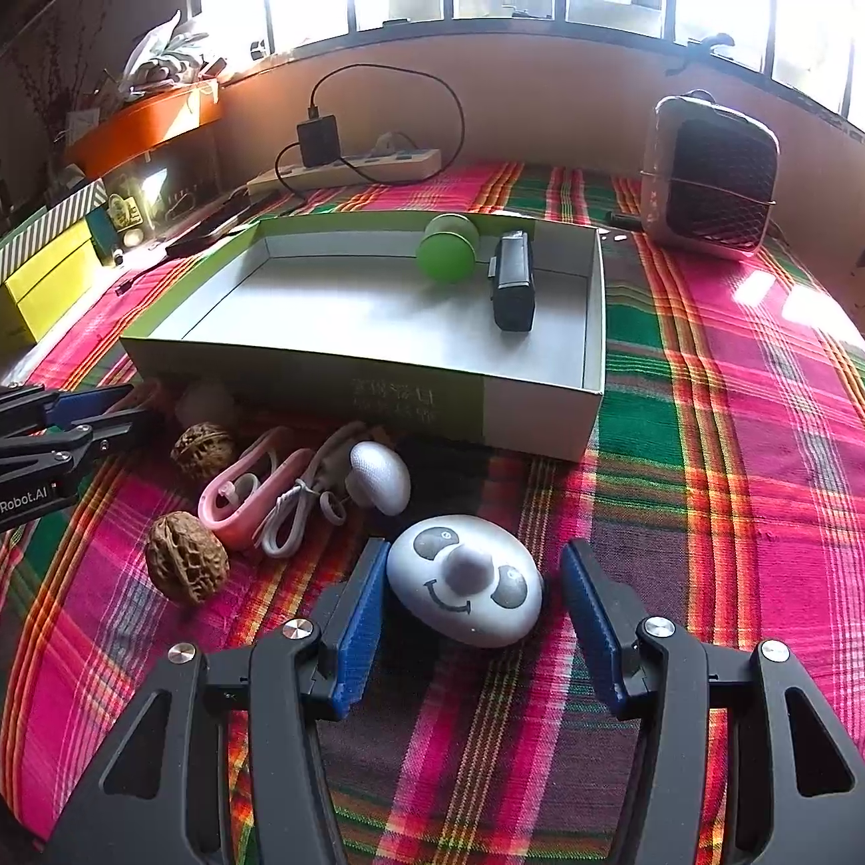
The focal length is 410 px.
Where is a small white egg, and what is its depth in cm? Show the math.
Location: (380, 476)
Opposite edges: (373, 508), (385, 445)
Apparent span = sqrt((385 - 373)^2 + (508 - 445)^2) = 64 px
Physical span ≈ 2.0 cm
Distance = focal length * physical span / apparent span = 410 * 2.0 / 64 = 12.8 cm
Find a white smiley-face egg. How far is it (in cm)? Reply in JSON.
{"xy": [467, 589], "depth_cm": 9.9}
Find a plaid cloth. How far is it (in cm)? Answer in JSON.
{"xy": [743, 466], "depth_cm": 14.7}
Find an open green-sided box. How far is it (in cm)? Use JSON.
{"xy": [344, 393], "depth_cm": 14.9}
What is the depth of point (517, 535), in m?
0.13
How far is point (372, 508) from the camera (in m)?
0.14
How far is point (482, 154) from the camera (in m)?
0.45
